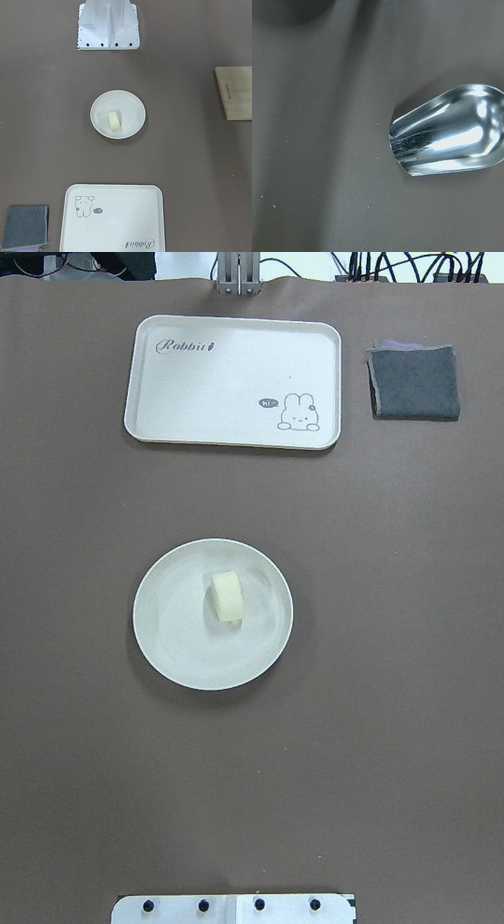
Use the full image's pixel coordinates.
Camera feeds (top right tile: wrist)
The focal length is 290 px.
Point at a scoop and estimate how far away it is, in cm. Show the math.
Position in the image: (457, 129)
Endpoints: (479, 83), (488, 166)
Apparent size = sqrt((488 - 479)^2 + (166 - 83)^2) = 83 px
True size: about 9.7 cm
Distance from the camera = focal length * true size / apparent size = 290 * 9.7 / 83 = 33.9 cm
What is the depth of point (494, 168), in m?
0.366
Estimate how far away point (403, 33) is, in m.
0.361
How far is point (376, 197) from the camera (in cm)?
36.7
